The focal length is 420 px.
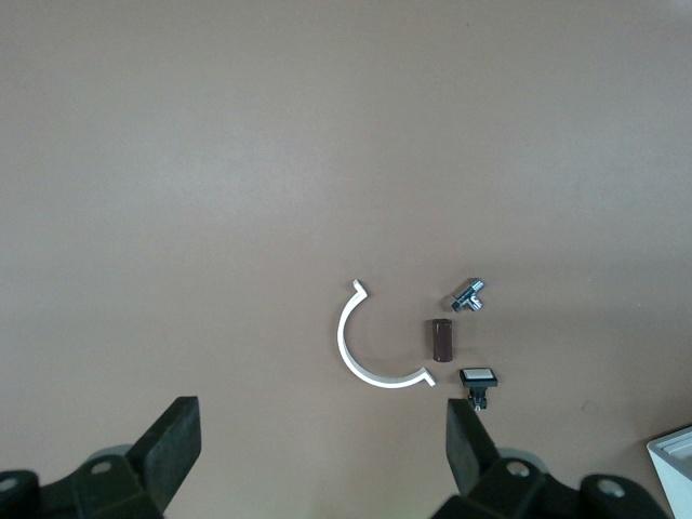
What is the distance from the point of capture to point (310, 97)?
0.612m

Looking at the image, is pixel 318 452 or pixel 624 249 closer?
pixel 624 249

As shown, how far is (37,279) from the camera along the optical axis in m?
0.666

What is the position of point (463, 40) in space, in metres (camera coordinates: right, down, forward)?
(0.162, -0.318, 0.592)

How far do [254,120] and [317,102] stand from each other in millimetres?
97

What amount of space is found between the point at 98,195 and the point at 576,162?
0.721 metres

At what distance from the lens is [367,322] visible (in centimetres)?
65.1

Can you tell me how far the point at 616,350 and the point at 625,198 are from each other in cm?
23.2

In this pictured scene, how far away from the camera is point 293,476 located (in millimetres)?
689

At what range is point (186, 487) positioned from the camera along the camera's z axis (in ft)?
2.299

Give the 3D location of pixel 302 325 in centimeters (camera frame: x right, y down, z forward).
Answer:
(-7.4, 9.7, 65.7)

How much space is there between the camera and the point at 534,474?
103 mm

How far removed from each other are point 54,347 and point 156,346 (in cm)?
17.1

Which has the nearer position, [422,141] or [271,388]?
[422,141]

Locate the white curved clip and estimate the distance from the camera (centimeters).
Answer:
(358, 369), 64.5 centimeters

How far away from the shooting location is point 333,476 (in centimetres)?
68.6

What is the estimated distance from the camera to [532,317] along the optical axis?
639 millimetres

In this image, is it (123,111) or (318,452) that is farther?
(318,452)
